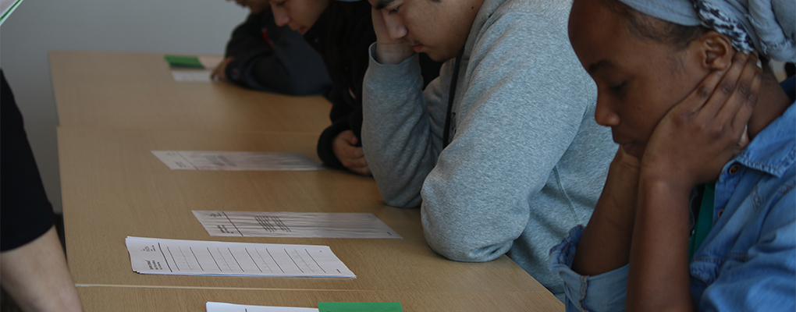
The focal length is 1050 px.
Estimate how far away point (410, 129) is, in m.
1.52
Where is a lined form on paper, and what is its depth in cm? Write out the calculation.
Location: (232, 259)
Edges: (129, 254), (356, 276)
Apparent size = √((356 − 129)² + (276 − 254)²) = 228 px
Physical size ≈ 27.0 cm
Distance = focal length × physical size / apparent size = 1050 × 27.0 / 228 = 124.3 cm
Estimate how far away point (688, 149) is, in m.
0.98
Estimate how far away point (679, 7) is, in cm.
92.6
